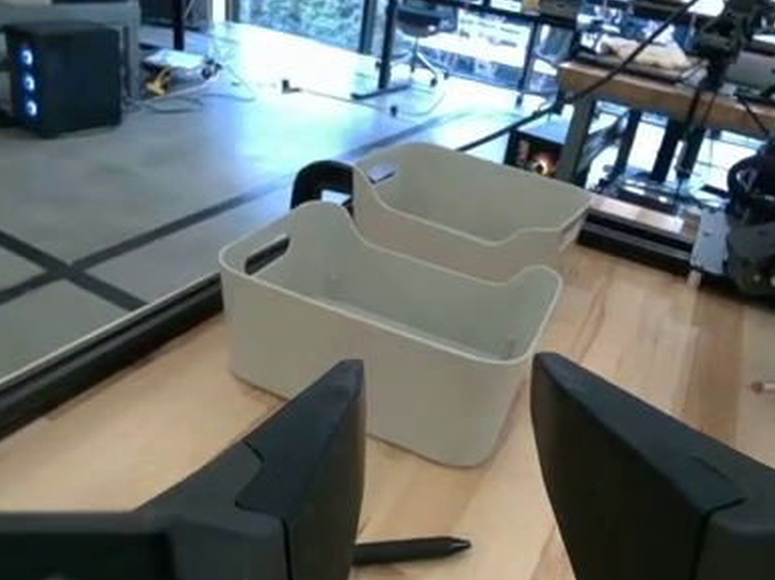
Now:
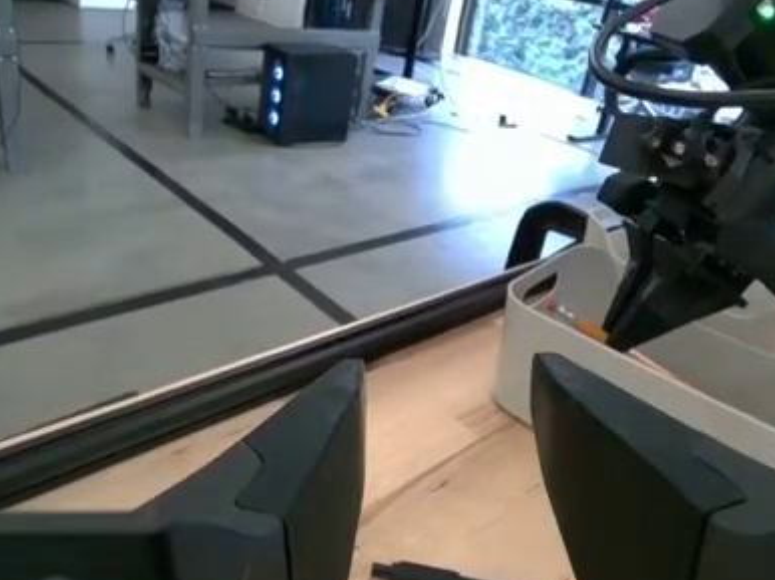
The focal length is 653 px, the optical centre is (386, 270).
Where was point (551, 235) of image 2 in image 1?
[325, 194]
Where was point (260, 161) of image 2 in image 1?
[23, 158]
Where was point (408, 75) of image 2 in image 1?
[179, 47]
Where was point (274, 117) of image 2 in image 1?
[31, 107]
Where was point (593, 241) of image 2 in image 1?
[359, 195]
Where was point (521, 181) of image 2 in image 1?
[312, 144]
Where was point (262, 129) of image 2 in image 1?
[19, 122]
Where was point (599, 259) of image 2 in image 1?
[365, 211]
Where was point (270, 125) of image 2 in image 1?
[28, 116]
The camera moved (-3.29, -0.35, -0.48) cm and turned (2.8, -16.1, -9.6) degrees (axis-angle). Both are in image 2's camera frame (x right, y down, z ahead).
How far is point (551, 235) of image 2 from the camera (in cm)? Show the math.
In image 1: (325, 194)
Lens distortion: small
Without the rotation = (325, 194) rotated by (-2.8, 16.1, 9.6) degrees = (520, 232)
Disparity in x = 520 − 551 = -31 px
Pixels from centre = 520 − 386 = 134 px
Depth = (focal length × move right − pixels from centre × move ahead) ÷ disparity = (653 × (-3.29) − 134 × (-0.48)) ÷ (-31) = (-2148.37 − (-64.32)) ÷ (-31) = -2084.05 ÷ (-31) = 67.2 cm
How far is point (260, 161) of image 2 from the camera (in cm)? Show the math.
In image 1: (23, 158)
Lens distortion: small
Without the rotation = (23, 158) rotated by (-2.8, 16.1, 9.6) degrees = (255, 162)
Disparity in x = 255 − 260 = -5 px, too small to triangulate
Depth ≈ 309.3 cm
